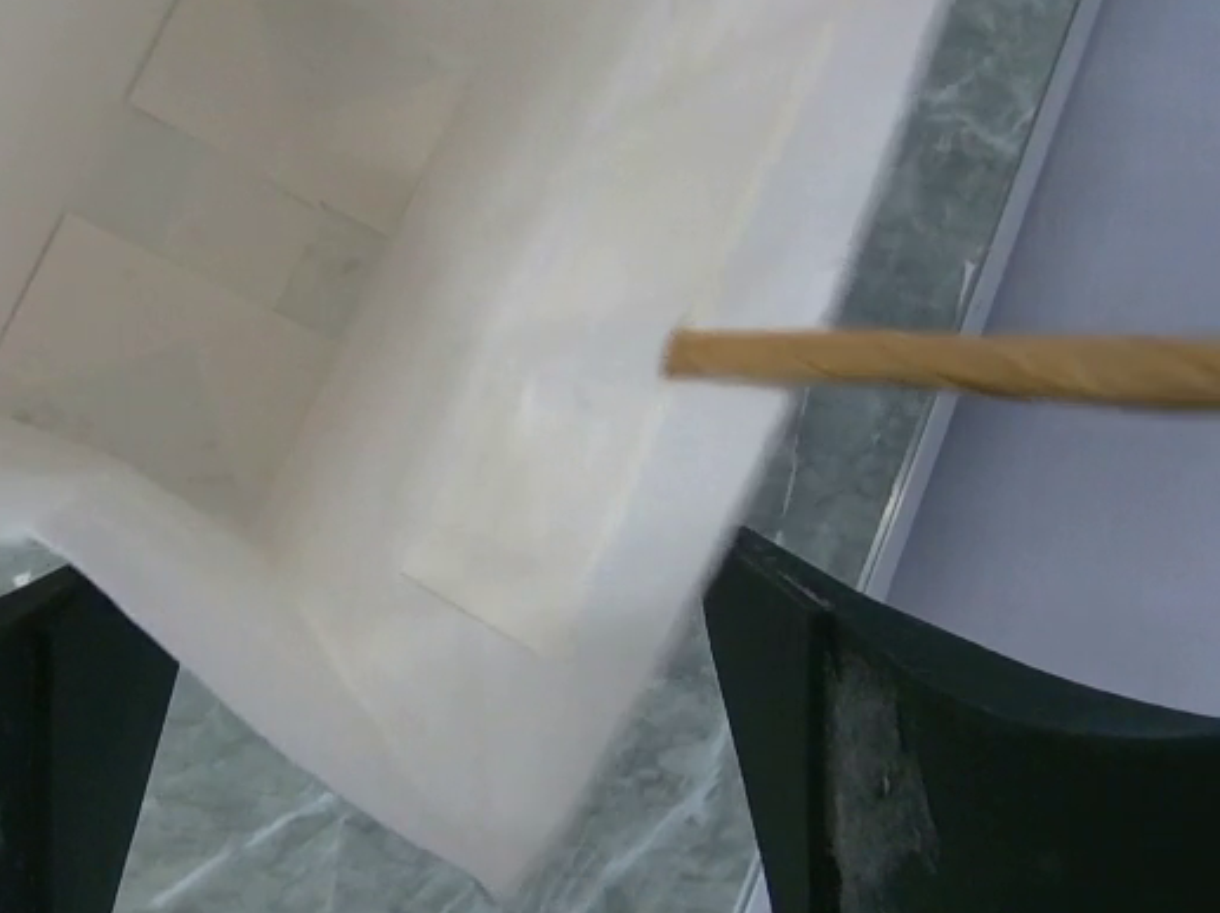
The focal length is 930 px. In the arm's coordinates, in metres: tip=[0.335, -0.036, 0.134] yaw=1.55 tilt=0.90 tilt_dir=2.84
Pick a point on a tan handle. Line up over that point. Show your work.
Tan handle: pixel (933, 362)
Where the gripper would land: (330, 471)
Error right in the image: about -0.001 m
Error up in the image: about 0.024 m
Image right, in the arm's axes = (cos(yaw), sin(yaw)) = (cos(1.55), sin(1.55)) = (0.021, 1.000)
Image up, in the arm's axes = (-sin(yaw), cos(yaw)) = (-1.000, 0.021)
Move = error right * image right + error up * image up = -0.001 * (0.021, 1.000) + 0.024 * (-1.000, 0.021) = (-0.024, 0.000) m
New position = tip + move = (0.335, -0.036) + (-0.024, 0.000) = (0.311, -0.036) m
Length of the move = sqrt((-0.024)^2 + 0.000^2) = 0.024 m
Lined up before the move (within 0.02 m)? 0.024 >= 0.02, so no
